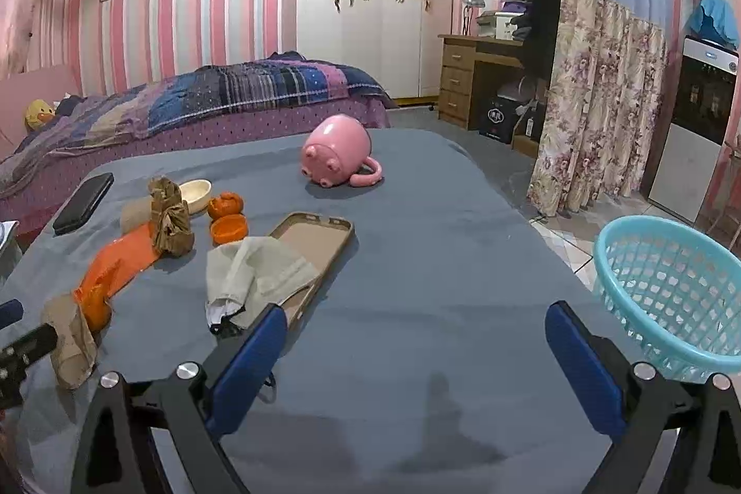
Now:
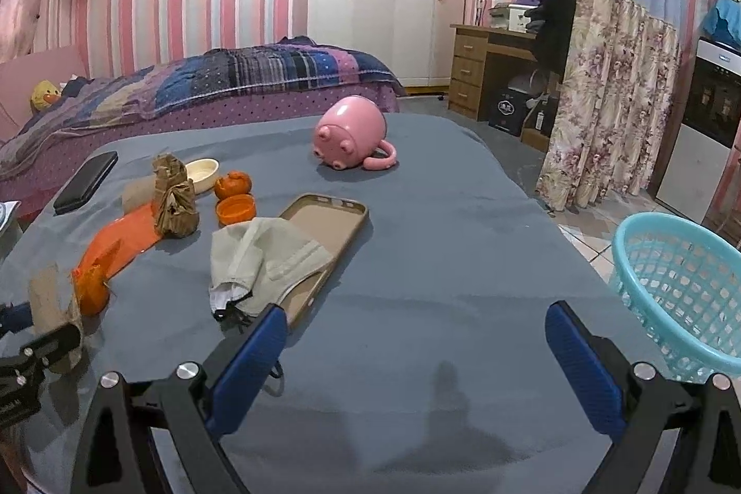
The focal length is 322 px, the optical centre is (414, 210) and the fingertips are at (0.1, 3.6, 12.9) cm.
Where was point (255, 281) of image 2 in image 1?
[247, 297]
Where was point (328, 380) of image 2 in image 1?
[319, 388]
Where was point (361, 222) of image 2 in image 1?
[347, 238]
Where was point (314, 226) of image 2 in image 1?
[302, 243]
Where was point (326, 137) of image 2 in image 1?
[313, 156]
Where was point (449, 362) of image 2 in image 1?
[440, 371]
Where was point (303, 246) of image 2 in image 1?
[292, 263]
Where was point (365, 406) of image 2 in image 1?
[356, 412]
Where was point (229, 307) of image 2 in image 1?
[224, 322]
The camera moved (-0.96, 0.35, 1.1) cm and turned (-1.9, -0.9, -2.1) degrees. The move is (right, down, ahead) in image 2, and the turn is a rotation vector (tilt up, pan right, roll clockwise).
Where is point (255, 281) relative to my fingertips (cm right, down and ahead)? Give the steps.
Match in image 1: (247, 297)
Lens distortion: too large to triangulate
Estimated depth ≈ 18.2 cm
Right of the camera ≈ -10.1 cm
Down from the camera ≈ 4.5 cm
Offset = (right, down, depth) - fingertips = (-10.1, 4.5, 18.2) - (0.1, 3.6, 12.9) = (-10.2, 0.9, 5.3) cm
Would closing now pinch that exact spot? no
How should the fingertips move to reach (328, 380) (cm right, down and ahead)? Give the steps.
Match in image 1: (319, 388)
Lens distortion: too large to triangulate
Estimated depth ≈ 15.7 cm
Right of the camera ≈ -4.8 cm
Down from the camera ≈ 9.5 cm
Offset = (right, down, depth) - fingertips = (-4.8, 9.5, 15.7) - (0.1, 3.6, 12.9) = (-4.9, 5.9, 2.8) cm
Would closing now pinch that exact spot? no
